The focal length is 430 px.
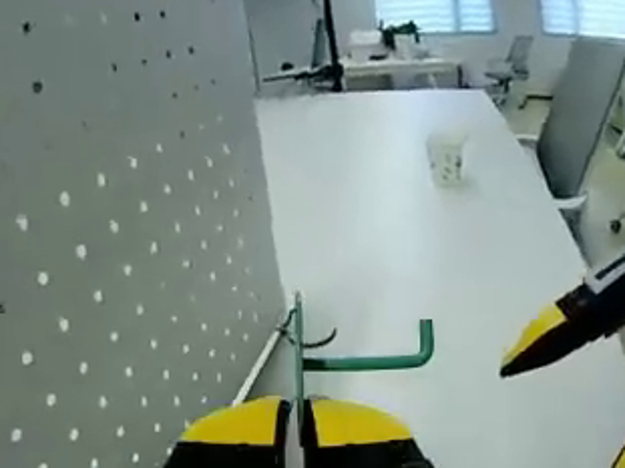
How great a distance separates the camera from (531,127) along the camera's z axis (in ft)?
13.302

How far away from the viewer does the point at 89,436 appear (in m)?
0.179

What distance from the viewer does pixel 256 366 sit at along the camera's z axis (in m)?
0.382

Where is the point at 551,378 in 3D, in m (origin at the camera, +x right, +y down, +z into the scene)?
(0.214, 0.133, 0.322)

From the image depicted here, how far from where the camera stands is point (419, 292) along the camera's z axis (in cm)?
47.1

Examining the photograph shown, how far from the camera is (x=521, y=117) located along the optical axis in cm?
444.1

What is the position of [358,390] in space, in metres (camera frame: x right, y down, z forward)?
(0.041, 0.136, 0.352)

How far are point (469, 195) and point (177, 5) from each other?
0.584 meters

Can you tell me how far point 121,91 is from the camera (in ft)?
0.634

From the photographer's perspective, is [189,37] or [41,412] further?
[189,37]

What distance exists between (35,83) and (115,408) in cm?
16.8

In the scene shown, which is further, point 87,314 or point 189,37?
point 189,37

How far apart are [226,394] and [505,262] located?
0.371 meters

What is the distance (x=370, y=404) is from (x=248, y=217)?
0.189 meters

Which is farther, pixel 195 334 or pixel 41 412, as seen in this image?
pixel 195 334

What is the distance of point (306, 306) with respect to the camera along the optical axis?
472 millimetres

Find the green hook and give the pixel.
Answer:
[378, 362]

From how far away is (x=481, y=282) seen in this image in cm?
47.1
